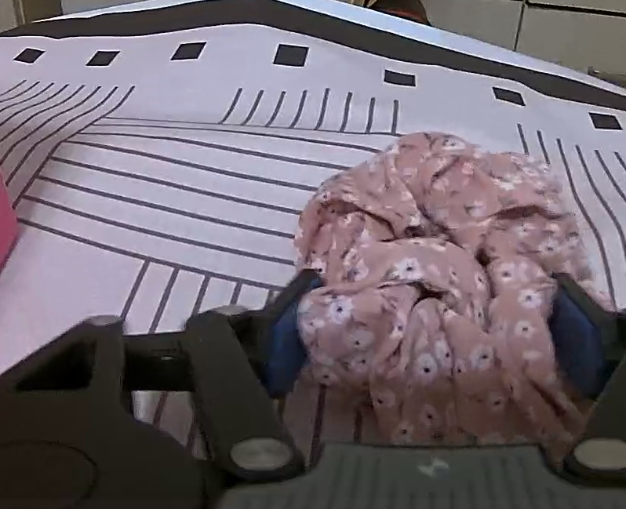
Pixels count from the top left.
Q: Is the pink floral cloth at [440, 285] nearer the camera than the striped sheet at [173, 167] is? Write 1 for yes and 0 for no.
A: 1
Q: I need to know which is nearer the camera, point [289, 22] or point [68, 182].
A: point [68, 182]
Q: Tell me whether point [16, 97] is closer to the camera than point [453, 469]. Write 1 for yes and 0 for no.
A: 0
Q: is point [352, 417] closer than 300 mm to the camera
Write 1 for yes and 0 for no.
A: 1
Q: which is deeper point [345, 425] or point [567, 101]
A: point [567, 101]
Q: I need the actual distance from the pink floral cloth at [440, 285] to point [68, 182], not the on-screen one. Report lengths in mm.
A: roughly 145 mm
